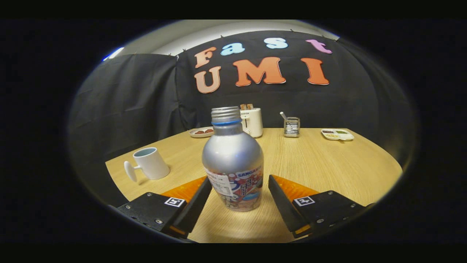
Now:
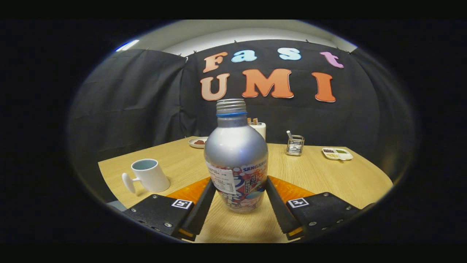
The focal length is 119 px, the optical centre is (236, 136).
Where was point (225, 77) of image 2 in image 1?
[217, 69]
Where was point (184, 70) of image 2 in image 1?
[176, 68]
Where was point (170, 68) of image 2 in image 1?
[163, 67]
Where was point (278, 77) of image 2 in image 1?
[268, 64]
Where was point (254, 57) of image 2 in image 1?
[242, 48]
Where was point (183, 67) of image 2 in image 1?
[175, 65]
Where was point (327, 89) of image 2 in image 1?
[319, 73]
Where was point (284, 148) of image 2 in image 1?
[281, 131]
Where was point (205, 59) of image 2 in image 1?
[196, 55]
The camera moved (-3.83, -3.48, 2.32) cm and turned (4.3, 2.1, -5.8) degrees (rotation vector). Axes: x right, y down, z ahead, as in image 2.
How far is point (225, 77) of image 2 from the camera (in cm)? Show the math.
Same point in image 1: (217, 69)
Lens distortion: too large to triangulate
Depth ≈ 86.7 cm
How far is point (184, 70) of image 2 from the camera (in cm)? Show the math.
Same point in image 1: (176, 68)
Lens distortion: too large to triangulate
Depth ≈ 93.1 cm
